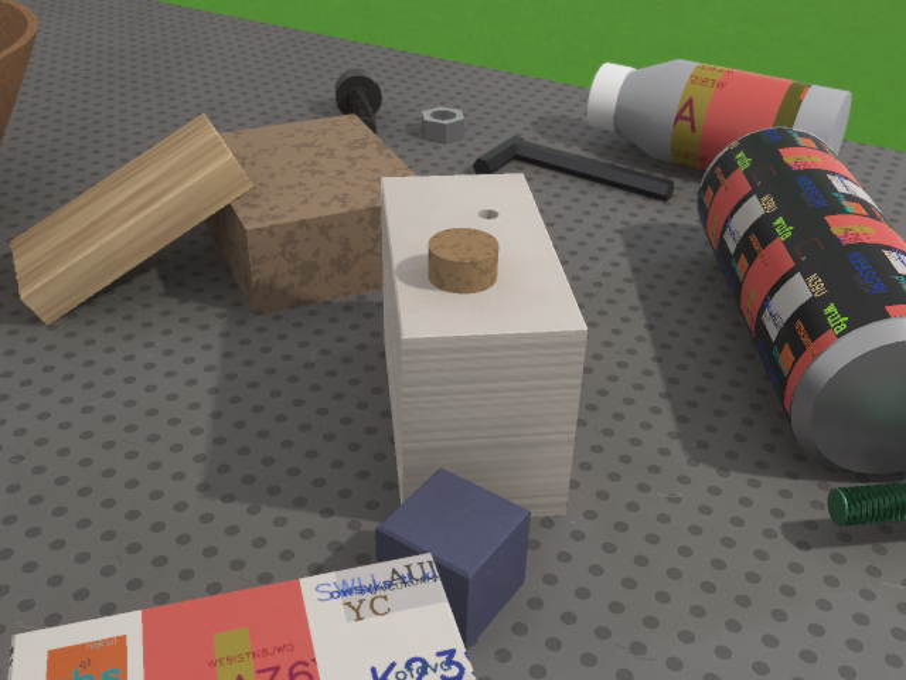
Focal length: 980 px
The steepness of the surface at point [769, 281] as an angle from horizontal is 65°.
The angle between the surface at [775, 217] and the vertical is 49°.
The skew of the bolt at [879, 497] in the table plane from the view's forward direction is 82°.
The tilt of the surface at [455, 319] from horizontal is 0°.
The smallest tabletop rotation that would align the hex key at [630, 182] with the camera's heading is 57°.
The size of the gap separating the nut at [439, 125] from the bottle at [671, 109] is 5.8 cm.
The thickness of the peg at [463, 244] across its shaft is 1.7 cm.
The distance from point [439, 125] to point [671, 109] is 10.8 cm.
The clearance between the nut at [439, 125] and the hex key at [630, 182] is 2.5 cm.
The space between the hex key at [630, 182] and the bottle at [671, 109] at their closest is 1.9 cm.
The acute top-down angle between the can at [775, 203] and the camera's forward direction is 1°.
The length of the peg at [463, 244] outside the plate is 0.9 cm.
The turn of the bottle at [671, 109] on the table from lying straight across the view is 30°.
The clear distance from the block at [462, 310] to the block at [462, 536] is 0.6 cm.
